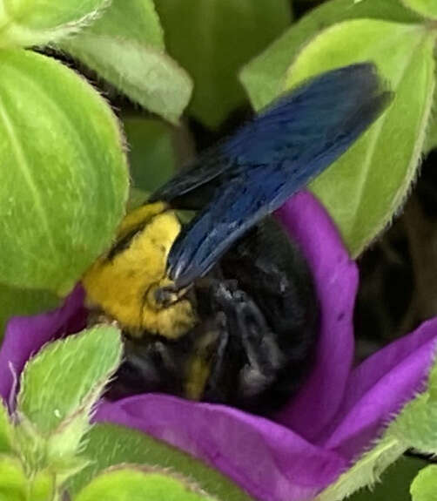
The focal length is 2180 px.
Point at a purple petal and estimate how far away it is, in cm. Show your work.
Location: (332, 315)
Edge pixels: (309, 193), (318, 436)
Apparent size = √((318 − 309)² + (436 − 193)²) = 243 px
Physical size ≈ 1.6 cm
Distance from the camera = focal length × physical size / apparent size = 2180 × 1.6 / 243 = 14.4 cm
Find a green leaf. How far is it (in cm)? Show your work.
Location: (387, 136)
Edge pixels: (356, 254), (382, 21)
Apparent size = √((382 − 356)² + (254 − 21)²) = 234 px
Physical size ≈ 1.6 cm
Distance from the camera = focal length × physical size / apparent size = 2180 × 1.6 / 234 = 14.9 cm
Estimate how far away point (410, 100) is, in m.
0.150
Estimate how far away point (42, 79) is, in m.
0.142
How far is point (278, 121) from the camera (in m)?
0.131
